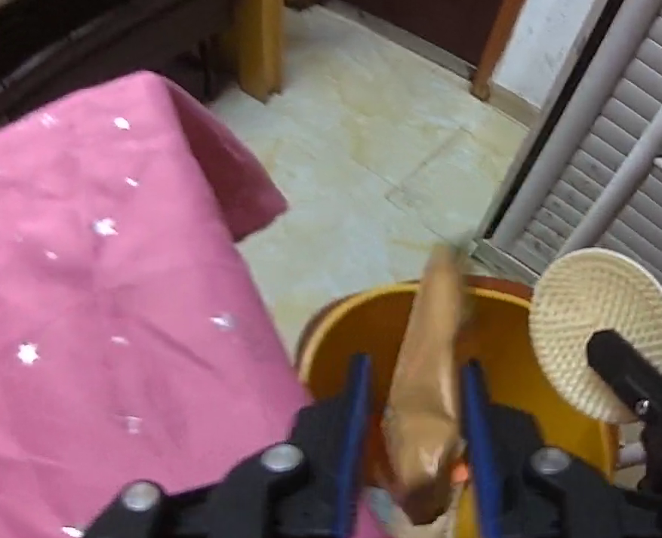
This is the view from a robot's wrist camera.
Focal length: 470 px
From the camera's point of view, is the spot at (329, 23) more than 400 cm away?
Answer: no
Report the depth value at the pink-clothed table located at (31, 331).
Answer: Depth: 17.1 cm.
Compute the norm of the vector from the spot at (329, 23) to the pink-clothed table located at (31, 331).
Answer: About 178.6 cm, straight-line.
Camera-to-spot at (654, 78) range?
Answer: It's 53.4 cm away.
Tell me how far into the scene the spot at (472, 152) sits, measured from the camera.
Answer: I'd estimate 132.7 cm.
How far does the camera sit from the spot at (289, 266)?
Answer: Maybe 107.8 cm.
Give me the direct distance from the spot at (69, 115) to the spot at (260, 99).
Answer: ~122.1 cm
